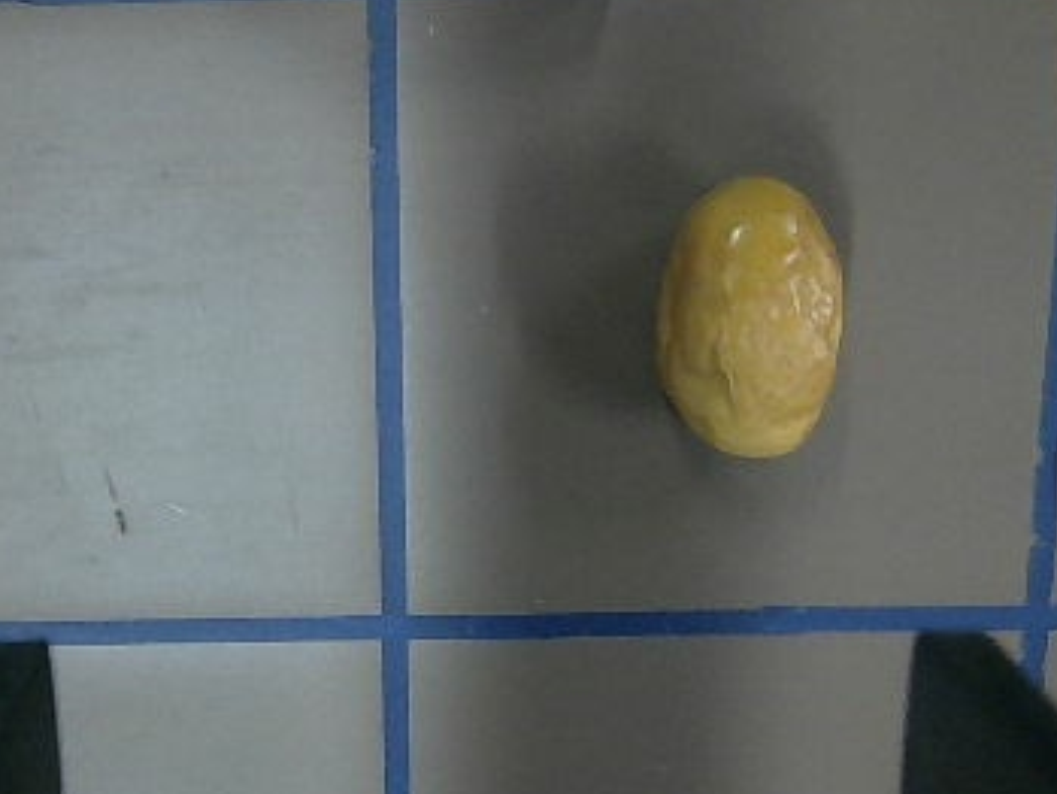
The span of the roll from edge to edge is 58 millimetres.
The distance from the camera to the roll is 436 millimetres.
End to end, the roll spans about 92 millimetres.
